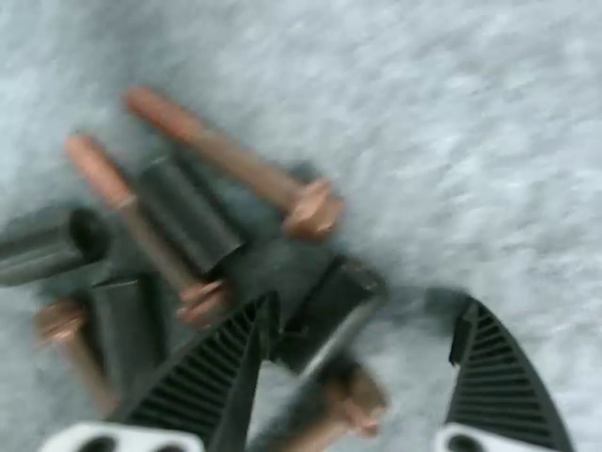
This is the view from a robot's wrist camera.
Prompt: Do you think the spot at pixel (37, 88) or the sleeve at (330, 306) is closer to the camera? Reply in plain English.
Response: The sleeve at (330, 306) is nearer the lens.

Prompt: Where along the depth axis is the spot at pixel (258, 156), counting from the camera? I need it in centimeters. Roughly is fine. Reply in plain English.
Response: Maybe 13 centimetres.

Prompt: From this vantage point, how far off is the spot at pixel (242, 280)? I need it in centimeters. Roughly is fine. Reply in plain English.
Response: Around 13 centimetres.

